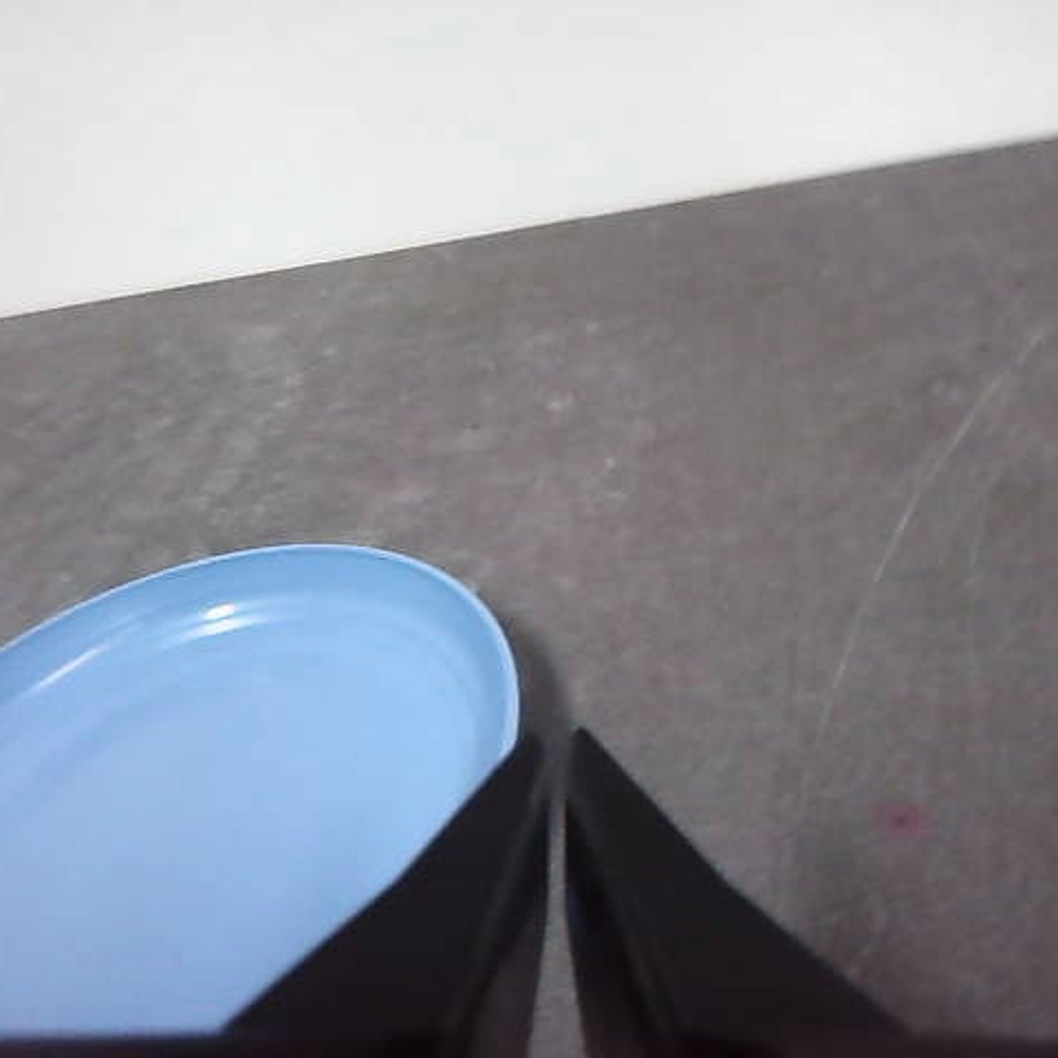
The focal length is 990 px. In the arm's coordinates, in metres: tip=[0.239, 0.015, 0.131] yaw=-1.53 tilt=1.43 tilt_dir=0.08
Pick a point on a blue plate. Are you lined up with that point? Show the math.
Blue plate: pixel (184, 796)
Where the gripper would land if lowered vertically: below the image
Gap right in the image: about -0.137 m
Gap up in the image: about 0.122 m
Image right, in the arm's axes = (cos(yaw), sin(yaw)) = (cos(-1.53), sin(-1.53)) = (0.041, -0.999)
Image up, in the arm's axes = (-sin(yaw), cos(yaw)) = (0.999, 0.041)
Move = gap right * image right + gap up * image up = -0.137 * (0.041, -0.999) + 0.122 * (0.999, 0.041) = (0.116, 0.142) m
New position = tip + move = (0.239, 0.015) + (0.116, 0.142) = (0.355, 0.157) m
Length of the move = sqrt(0.116^2 + 0.142^2) = 0.183 m
Lined up (within 0.02 m)? 0.183 >= 0.02, so no
